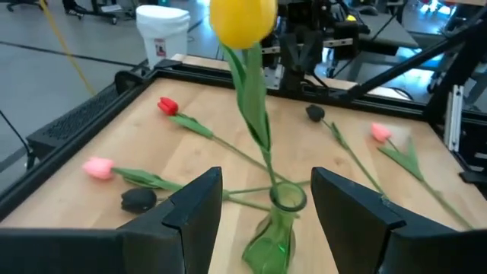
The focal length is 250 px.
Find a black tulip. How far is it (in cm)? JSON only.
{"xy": [139, 198], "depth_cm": 33.7}
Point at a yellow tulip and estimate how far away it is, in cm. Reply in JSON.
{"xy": [242, 18], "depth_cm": 11.0}
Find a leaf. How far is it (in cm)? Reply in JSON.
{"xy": [185, 121], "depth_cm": 51.0}
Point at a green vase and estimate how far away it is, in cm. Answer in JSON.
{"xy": [268, 255], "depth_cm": 28.5}
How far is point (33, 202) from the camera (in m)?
0.344
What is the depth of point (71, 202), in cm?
35.2
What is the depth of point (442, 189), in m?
0.446
